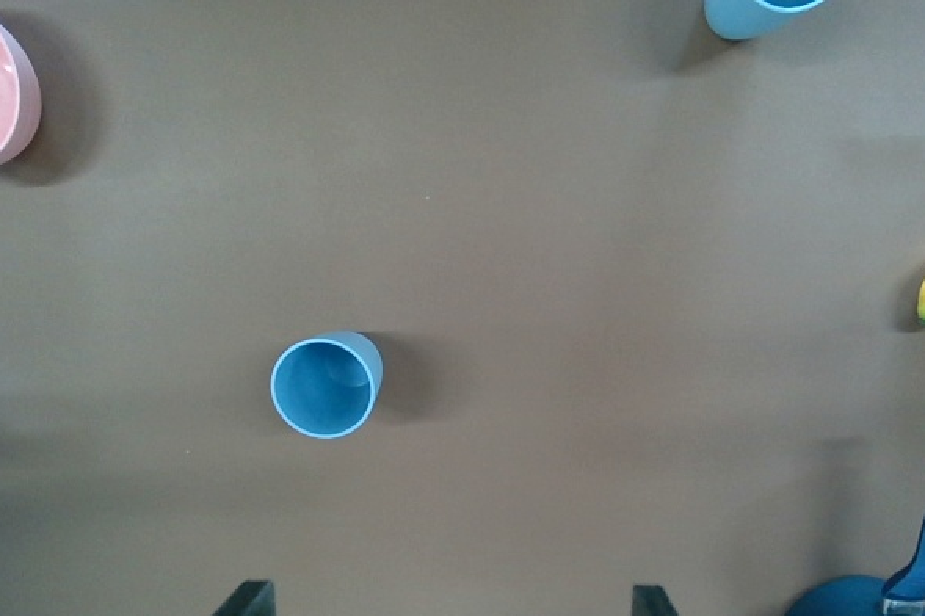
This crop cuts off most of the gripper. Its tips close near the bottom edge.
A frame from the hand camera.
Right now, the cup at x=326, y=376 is 41.6 centimeters from the gripper tips.
